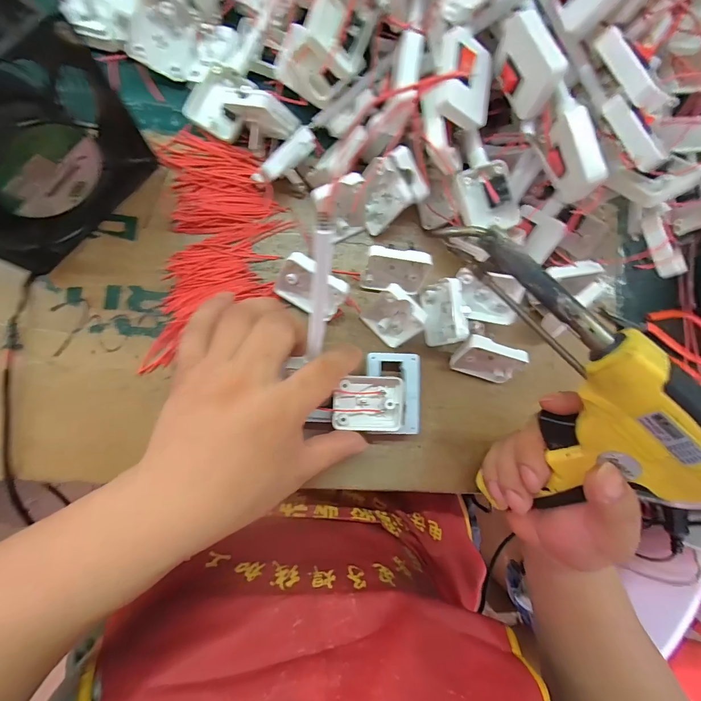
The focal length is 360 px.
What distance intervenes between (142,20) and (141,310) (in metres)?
0.208

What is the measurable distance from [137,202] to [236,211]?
7.4 cm

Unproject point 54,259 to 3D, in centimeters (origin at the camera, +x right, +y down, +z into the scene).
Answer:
(-21.0, -6.4, 25.6)

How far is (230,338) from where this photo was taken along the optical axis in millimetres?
201

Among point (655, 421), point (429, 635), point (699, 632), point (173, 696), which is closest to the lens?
point (655, 421)

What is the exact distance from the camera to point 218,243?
10.74 inches

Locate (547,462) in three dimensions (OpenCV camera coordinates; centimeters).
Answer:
(12.4, 7.1, 22.7)

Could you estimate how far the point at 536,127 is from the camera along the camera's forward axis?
0.245 m

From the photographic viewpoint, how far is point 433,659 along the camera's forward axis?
0.231m

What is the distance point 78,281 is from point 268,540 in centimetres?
24.7

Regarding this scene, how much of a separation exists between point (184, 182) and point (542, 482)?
1.079 ft

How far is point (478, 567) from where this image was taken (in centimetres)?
36.6

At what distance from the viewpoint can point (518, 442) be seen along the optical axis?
242 millimetres

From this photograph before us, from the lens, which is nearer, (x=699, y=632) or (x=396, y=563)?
(x=396, y=563)

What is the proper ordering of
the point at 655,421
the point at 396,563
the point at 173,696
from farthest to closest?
the point at 396,563
the point at 173,696
the point at 655,421

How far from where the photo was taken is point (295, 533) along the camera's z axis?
0.308 m

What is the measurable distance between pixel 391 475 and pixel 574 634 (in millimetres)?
172

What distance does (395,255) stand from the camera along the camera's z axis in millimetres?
265

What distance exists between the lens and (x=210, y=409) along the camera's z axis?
185 millimetres

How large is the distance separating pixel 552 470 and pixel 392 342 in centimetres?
13.8

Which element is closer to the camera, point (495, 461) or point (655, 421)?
point (655, 421)

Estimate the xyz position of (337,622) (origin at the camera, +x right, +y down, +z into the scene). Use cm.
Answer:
(-0.9, 18.1, 24.0)
